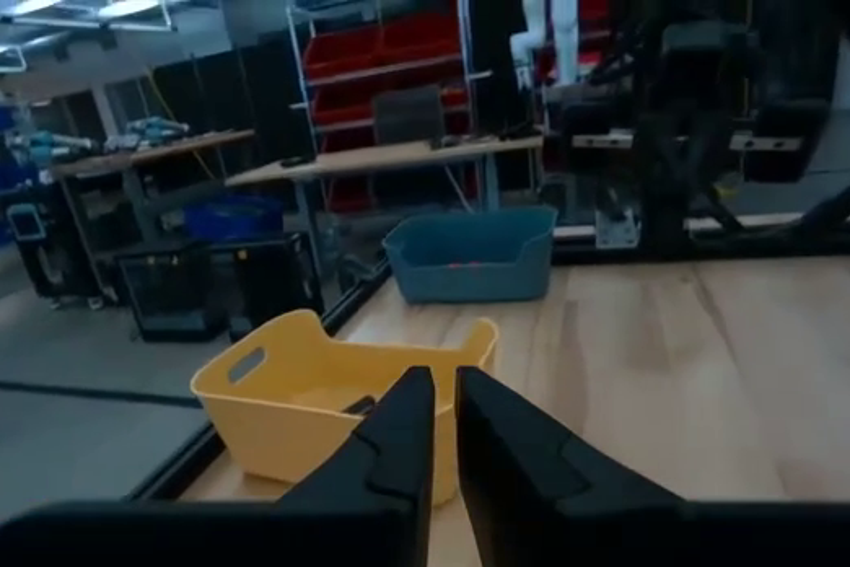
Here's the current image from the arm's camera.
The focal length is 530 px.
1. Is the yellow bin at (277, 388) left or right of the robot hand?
left
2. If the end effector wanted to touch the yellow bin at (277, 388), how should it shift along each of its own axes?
Left: 4.3 in; down: 6.7 in; forward: 11.8 in.
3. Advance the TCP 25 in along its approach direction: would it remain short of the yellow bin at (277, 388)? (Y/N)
N.
